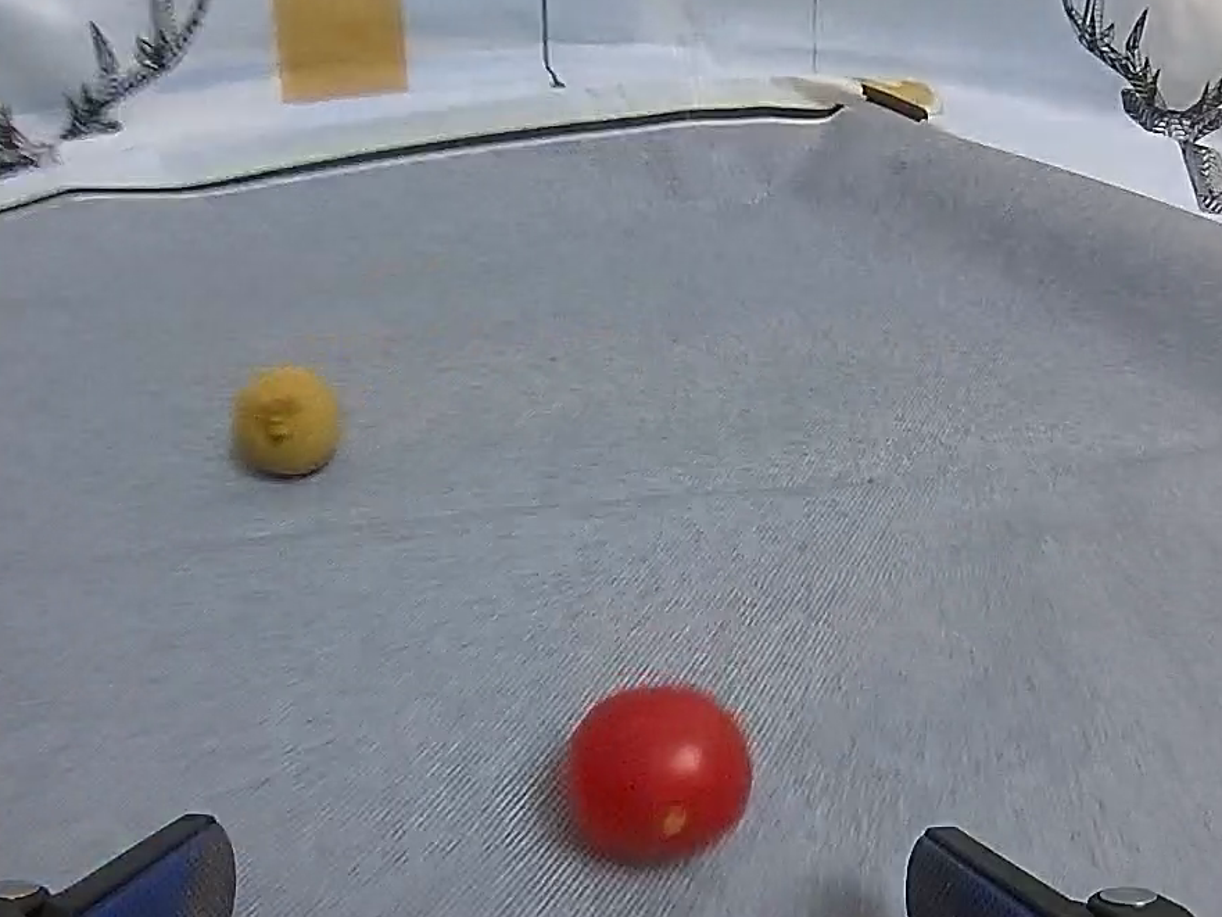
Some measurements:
Judged by distance to the camera, the yellow-green fruit at 285,415 versus the red cherry tomato at 653,759 is farther.
The vertical direction in the picture that takes the yellow-green fruit at 285,415 to the red cherry tomato at 653,759 is down.
Moving the red cherry tomato at 653,759 over to the yellow-green fruit at 285,415 requires a horizontal shift in the frame to the left.
